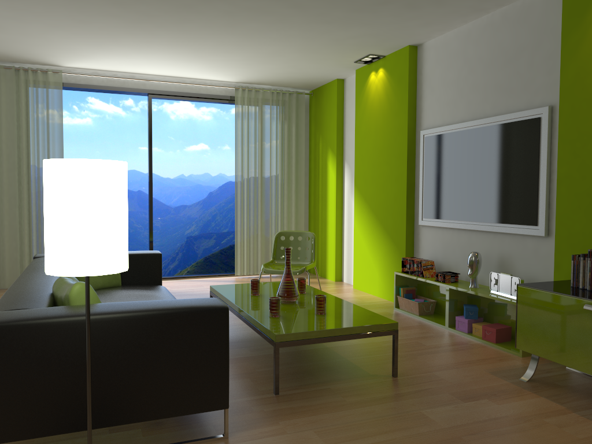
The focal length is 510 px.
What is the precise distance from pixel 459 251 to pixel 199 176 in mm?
9315

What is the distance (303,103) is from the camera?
7.25m

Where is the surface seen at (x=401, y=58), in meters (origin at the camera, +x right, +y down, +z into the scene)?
(1.08, -1.67, 5.24)

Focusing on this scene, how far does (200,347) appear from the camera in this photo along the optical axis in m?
2.28

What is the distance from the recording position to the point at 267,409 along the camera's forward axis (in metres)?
2.70

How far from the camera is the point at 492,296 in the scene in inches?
152

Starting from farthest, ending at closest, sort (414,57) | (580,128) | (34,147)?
(34,147) → (414,57) → (580,128)

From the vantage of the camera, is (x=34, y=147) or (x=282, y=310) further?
(x=34, y=147)

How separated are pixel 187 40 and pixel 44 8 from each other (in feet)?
4.22

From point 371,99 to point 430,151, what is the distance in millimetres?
1211

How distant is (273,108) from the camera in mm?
7115

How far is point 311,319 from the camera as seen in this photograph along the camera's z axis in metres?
3.22

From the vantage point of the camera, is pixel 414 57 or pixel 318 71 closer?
pixel 414 57

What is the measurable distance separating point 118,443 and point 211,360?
0.57 m

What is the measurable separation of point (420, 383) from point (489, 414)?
0.50 meters

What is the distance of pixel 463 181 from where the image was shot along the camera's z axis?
451 centimetres

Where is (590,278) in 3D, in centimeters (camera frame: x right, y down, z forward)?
(172, 33, 299)

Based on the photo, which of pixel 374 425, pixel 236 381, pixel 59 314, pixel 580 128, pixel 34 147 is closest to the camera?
pixel 59 314

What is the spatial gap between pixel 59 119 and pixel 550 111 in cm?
525

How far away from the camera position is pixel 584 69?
332 cm

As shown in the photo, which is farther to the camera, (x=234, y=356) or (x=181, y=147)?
(x=181, y=147)

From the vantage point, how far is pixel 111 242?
1779mm

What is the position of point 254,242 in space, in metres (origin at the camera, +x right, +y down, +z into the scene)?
(-0.58, 0.28, 7.08)
